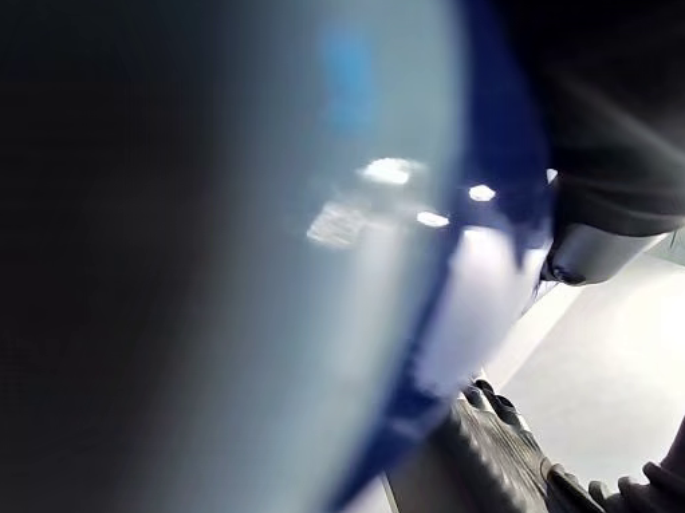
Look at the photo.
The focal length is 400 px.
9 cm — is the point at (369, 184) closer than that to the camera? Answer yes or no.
yes
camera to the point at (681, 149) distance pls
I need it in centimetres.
~7.0 cm
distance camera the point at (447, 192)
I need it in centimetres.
~6.4 cm
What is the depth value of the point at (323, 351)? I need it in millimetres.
~65 mm
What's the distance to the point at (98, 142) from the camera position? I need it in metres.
~0.043 m
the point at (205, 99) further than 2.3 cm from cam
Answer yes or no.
yes
